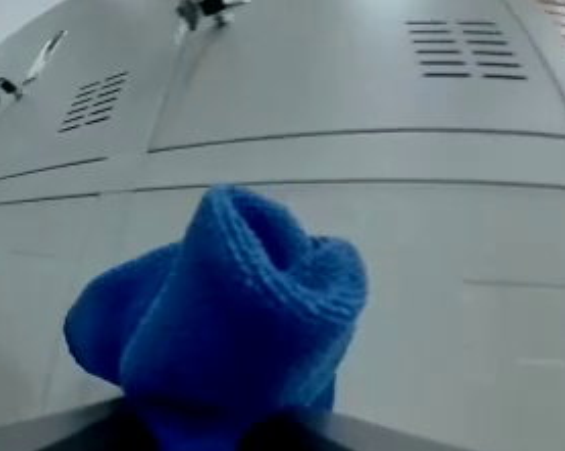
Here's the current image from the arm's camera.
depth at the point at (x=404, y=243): 136 millimetres
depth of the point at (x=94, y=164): 198 millimetres
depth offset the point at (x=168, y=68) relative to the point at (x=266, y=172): 64 millimetres
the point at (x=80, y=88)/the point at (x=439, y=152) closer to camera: The point at (x=439, y=152)
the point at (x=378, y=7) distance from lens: 211 millimetres
